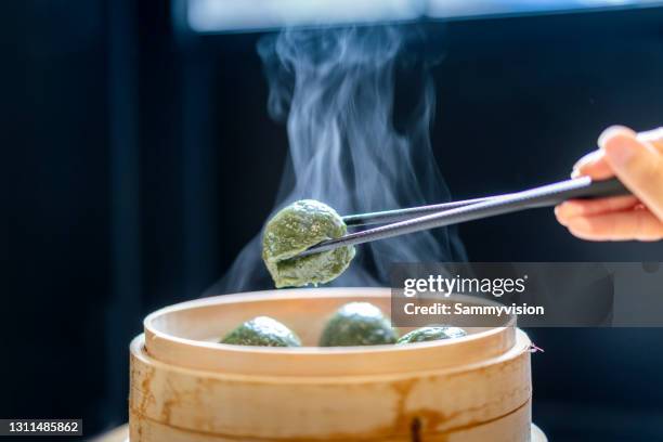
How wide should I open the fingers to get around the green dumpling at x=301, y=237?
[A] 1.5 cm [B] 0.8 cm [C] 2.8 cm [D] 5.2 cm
D

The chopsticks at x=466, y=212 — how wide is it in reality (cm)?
0.8 cm.

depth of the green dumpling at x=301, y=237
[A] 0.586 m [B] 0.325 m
A

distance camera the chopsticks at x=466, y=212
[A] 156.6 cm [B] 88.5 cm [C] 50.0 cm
C

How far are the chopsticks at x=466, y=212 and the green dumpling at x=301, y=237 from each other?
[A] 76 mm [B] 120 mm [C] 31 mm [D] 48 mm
B

